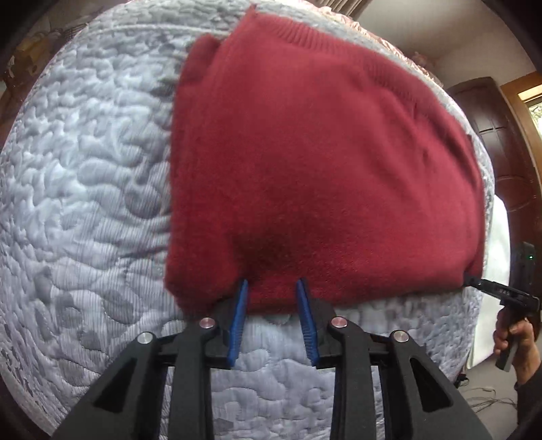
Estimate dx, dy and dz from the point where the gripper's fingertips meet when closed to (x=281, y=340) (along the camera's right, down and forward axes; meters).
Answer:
(0.007, 0.042, 0.001)

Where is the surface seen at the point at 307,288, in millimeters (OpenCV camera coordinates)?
(18, 30, 103)

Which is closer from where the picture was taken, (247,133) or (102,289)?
(102,289)

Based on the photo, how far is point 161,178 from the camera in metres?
0.116

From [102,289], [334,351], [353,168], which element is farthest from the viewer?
[353,168]

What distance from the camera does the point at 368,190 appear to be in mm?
150

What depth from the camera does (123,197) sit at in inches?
3.99

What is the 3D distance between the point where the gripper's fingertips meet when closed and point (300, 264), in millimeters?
25

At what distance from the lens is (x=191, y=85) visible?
118 millimetres

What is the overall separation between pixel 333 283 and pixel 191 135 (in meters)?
0.129

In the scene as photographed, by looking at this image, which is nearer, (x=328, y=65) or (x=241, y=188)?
(x=241, y=188)

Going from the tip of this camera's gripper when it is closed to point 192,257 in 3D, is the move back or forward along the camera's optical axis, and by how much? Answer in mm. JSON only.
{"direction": "back", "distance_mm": 36}

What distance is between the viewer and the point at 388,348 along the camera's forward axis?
0.061 meters

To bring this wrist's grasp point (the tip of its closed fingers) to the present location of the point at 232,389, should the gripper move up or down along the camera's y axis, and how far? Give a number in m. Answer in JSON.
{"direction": "down", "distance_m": 0.074}

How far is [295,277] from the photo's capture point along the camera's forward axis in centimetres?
12.2

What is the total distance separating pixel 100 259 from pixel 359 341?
0.433ft

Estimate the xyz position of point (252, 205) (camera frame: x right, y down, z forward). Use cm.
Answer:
(-1.0, -1.4, 11.4)

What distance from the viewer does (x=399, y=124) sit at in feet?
0.601

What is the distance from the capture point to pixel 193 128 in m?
0.111

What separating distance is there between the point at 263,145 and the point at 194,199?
0.182 ft

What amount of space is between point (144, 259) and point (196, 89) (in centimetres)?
12.0

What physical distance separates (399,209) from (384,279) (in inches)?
2.57

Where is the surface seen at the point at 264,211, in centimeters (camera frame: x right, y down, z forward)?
(-0.4, -1.1, 11.6)

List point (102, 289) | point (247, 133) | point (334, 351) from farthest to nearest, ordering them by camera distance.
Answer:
1. point (247, 133)
2. point (102, 289)
3. point (334, 351)

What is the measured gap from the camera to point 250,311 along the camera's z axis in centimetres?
12.3

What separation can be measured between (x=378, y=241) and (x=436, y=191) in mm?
145
